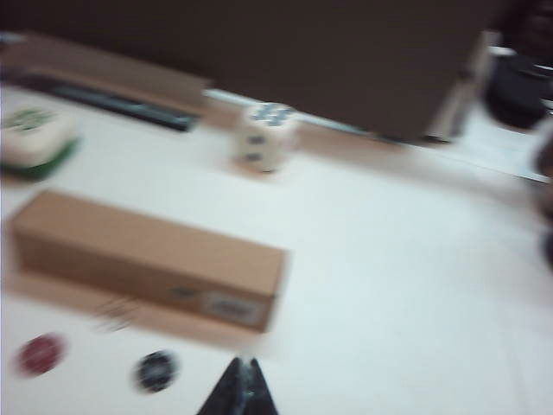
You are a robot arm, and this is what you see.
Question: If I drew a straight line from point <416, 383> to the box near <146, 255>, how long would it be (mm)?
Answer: 314 mm

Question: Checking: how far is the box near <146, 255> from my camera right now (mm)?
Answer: 399 mm

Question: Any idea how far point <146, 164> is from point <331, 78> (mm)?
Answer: 347 mm

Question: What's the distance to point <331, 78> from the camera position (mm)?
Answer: 691 mm

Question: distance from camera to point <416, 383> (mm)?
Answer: 422 mm

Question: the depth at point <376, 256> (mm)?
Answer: 545 mm

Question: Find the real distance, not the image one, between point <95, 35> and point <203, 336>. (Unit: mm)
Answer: 606 mm

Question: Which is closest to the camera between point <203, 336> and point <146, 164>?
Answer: point <203, 336>

